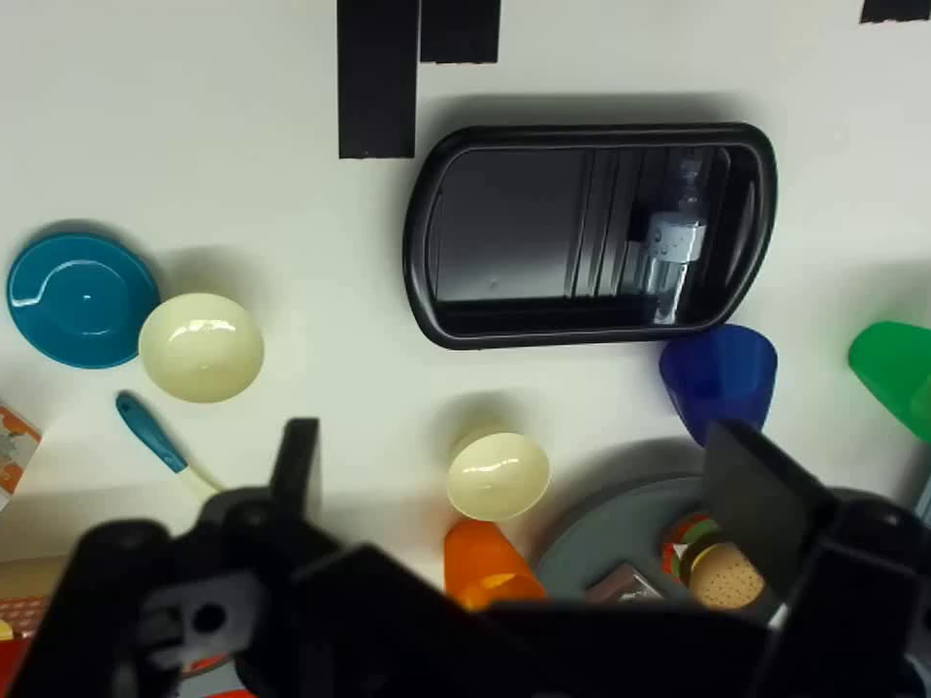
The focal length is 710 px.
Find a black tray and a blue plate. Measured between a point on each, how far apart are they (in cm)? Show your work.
Black tray: pixel (534, 195), depth ≈ 48.9 cm
Blue plate: pixel (81, 287), depth ≈ 47.7 cm
Difference across the image ≈ 31.3 cm
Depth difference = 48.9 - 47.7 = 1.2 cm
Distance = √(difference across the image² + depth difference²) = √(31.3² + 1.2²) = 31.3 cm
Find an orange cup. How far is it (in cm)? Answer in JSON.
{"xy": [491, 578], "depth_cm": 54.6}
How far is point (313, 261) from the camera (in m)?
0.492
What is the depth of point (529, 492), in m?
0.564
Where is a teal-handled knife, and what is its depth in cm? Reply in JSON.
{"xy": [138, 420], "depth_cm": 52.2}
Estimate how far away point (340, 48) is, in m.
0.433
